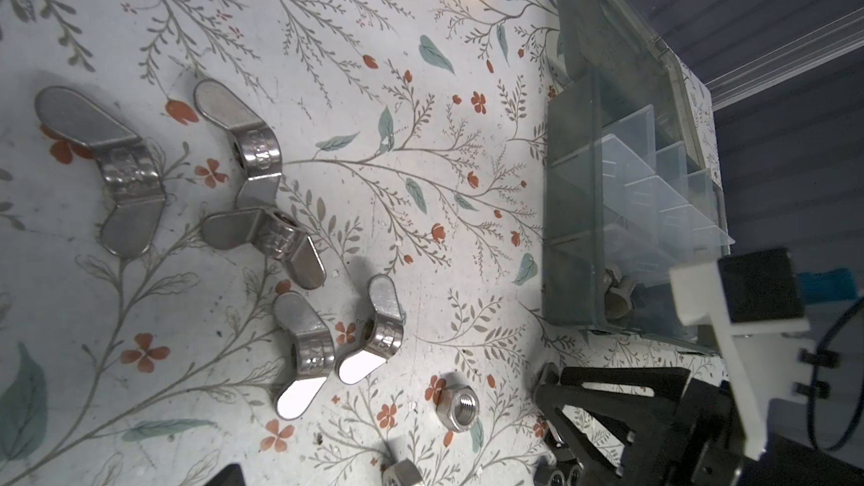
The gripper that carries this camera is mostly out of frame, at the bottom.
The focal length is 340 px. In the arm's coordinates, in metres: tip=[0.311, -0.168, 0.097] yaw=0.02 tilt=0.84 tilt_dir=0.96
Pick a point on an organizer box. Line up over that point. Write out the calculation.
Organizer box: pixel (571, 240)
Where the gripper would land: (313, 431)
Error right in the image ≈ 0.183 m
Error up in the image ≈ 0.114 m
Image right, in the arm's axes = (cos(yaw), sin(yaw)) = (cos(0.02), sin(0.02)) = (1.000, 0.020)
Image up, in the arm's axes = (-sin(yaw), cos(yaw)) = (-0.020, 1.000)
Move = error right × image right + error up × image up = 0.183 × (1.000, 0.020) + 0.114 × (-0.020, 1.000) = (0.181, 0.118) m
New position = tip + move = (0.311, -0.168) + (0.181, 0.118) = (0.492, -0.050) m
Distance to move = √(0.181² + 0.118²) = 0.216 m
Lined up before moving (within 0.02 m)? 0.216 ≥ 0.02, so no
